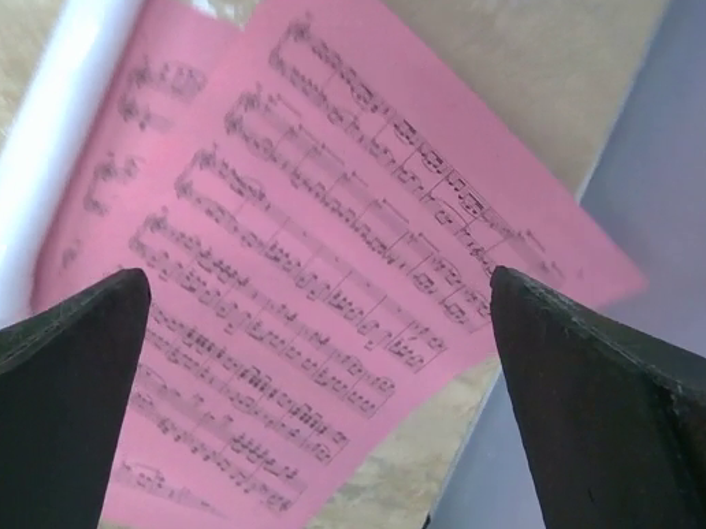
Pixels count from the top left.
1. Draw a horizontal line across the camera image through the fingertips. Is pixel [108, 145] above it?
yes
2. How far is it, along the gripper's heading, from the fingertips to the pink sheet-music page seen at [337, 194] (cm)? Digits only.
15
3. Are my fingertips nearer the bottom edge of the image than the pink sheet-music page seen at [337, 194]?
yes
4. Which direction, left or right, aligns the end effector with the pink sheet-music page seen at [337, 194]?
right
